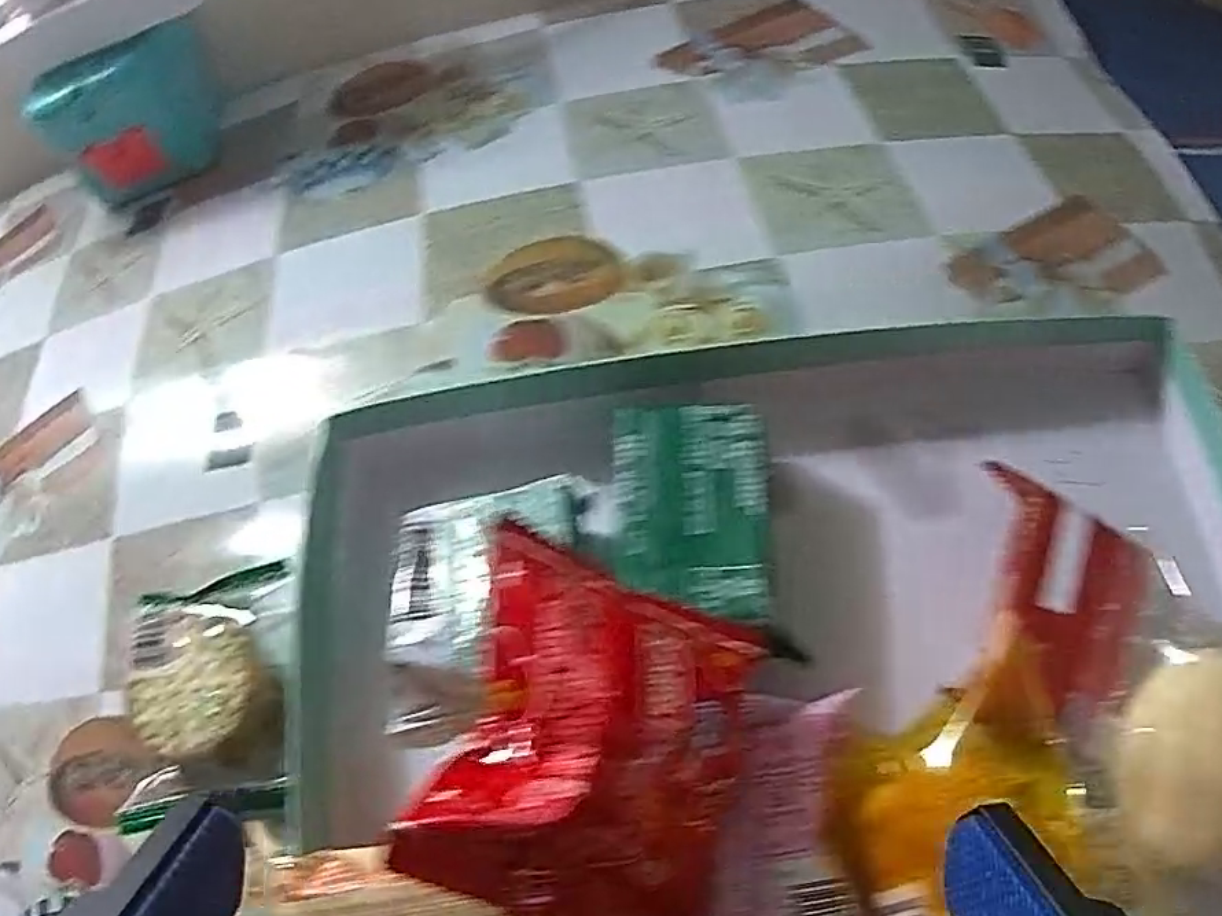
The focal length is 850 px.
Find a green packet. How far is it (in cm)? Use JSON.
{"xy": [696, 504], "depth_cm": 22.6}
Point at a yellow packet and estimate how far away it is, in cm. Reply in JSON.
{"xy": [930, 827], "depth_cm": 16.7}
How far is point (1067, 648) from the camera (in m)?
0.193
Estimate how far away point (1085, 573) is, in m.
0.199
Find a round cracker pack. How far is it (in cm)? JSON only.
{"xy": [202, 683], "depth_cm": 23.2}
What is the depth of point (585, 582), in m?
0.192
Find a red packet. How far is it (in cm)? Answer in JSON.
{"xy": [586, 745], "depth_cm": 16.3}
